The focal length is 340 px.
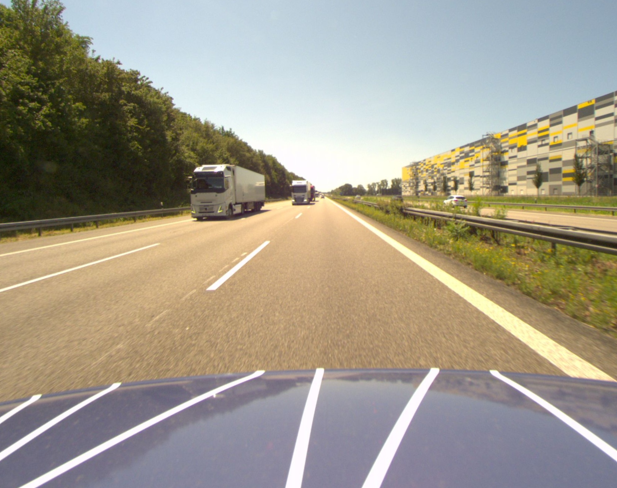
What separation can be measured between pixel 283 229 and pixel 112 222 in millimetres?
14831

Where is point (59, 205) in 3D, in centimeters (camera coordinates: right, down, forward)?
(-1595, -260, 2222)

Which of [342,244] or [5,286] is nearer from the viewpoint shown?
[5,286]

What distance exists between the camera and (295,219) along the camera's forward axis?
22.8 metres

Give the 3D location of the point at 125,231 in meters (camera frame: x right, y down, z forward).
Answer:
(-9.58, -0.77, 18.28)

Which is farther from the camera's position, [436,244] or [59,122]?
[59,122]

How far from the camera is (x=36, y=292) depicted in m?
6.68

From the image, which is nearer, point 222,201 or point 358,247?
point 358,247

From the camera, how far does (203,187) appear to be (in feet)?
80.2

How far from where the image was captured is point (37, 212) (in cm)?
2016

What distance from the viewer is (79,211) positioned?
23.6m

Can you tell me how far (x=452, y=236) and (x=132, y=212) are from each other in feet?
85.4

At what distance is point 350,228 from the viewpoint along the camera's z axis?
53.0 feet

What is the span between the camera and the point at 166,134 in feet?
117

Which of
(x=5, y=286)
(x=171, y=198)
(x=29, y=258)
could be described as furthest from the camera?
(x=171, y=198)

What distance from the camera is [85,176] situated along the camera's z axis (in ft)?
82.6

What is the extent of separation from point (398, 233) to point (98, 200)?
78.7 feet

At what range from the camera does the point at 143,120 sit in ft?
108

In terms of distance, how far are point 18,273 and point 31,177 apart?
681 inches

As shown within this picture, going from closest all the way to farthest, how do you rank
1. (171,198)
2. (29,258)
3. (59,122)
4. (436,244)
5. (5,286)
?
(5,286), (436,244), (29,258), (59,122), (171,198)

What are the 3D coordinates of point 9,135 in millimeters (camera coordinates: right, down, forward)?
(-15971, -5839, 18140)

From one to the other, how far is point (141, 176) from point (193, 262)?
93.7ft

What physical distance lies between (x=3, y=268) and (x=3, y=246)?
6163mm
